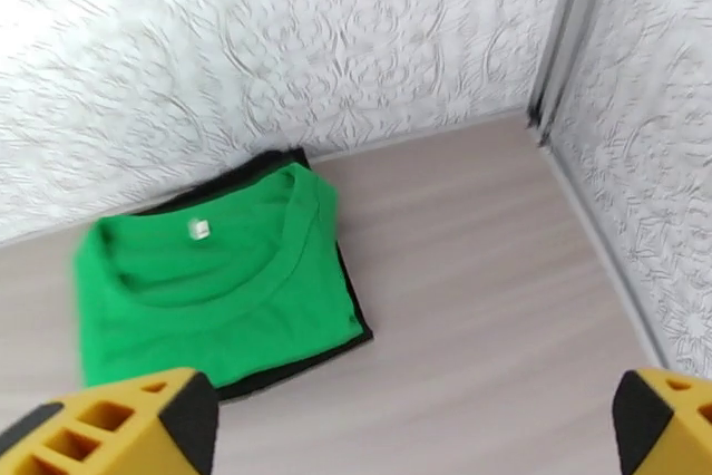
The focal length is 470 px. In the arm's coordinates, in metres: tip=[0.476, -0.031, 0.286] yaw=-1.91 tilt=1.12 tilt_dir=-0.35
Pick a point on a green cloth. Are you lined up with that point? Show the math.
Green cloth: pixel (226, 287)
Where the gripper would land if lowered vertically: (420, 456)
Gap right in the picture ≈ -0.148 m
Gap up in the picture ≈ 0.116 m
Picture right, in the arm's axes = (cos(yaw), sin(yaw)) = (cos(-1.91), sin(-1.91)) = (-0.333, -0.943)
Picture up, in the arm's axes = (-sin(yaw), cos(yaw)) = (0.943, -0.333)
Move = gap right * picture right + gap up * picture up = -0.148 * (-0.333, -0.943) + 0.116 * (0.943, -0.333) = (0.159, 0.101) m
Goal = tip + move = (0.476, -0.031) + (0.159, 0.101) = (0.635, 0.070) m
Length of the move = sqrt(0.159^2 + 0.101^2) = 0.188 m
Lined up (within 0.02 m)? 0.188 >= 0.02, so no
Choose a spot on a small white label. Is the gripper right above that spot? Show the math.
Small white label: pixel (198, 228)
Where the gripper would land if lowered vertically: (420, 456)
Gap right in the picture ≈ -0.183 m
Gap up in the picture ≈ 0.165 m
Picture right, in the arm's axes = (cos(yaw), sin(yaw)) = (cos(-1.91), sin(-1.91)) = (-0.333, -0.943)
Picture up, in the arm's axes = (-sin(yaw), cos(yaw)) = (0.943, -0.333)
Move = gap right * picture right + gap up * picture up = -0.183 * (-0.333, -0.943) + 0.165 * (0.943, -0.333) = (0.217, 0.118) m
Goal = tip + move = (0.476, -0.031) + (0.217, 0.118) = (0.693, 0.087) m
Length of the move = sqrt(0.217^2 + 0.118^2) = 0.247 m
Lined up (within 0.02 m)? 0.247 >= 0.02, so no
